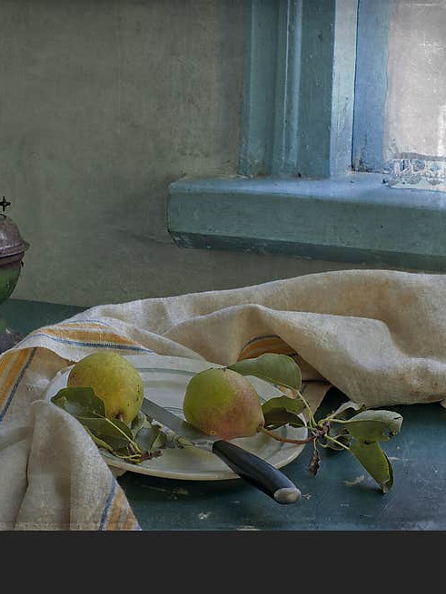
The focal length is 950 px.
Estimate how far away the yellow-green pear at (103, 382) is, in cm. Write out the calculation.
Opposite edges: (75, 364), (139, 412)
Real span: about 6.1 cm
Span in pixels = sqrt((139 - 75)^2 + (412 - 364)^2) = 80 px
Depth = focal length * real span / span in pixels = 950 * 6.1 / 80 = 72.4 cm
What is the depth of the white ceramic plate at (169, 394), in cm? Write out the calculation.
Opposite edges: (47, 390), (303, 449)
Real span: about 19.9 cm
Span in pixels = sqrt((303 - 47)^2 + (449 - 390)^2) = 263 px
Depth = focal length * real span / span in pixels = 950 * 19.9 / 263 = 71.9 cm
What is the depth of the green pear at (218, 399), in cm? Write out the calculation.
Opposite edges: (182, 405), (261, 405)
Real span: about 5.8 cm
Span in pixels = 261 - 182 = 79 px
Depth = focal length * real span / span in pixels = 950 * 5.8 / 79 = 69.7 cm
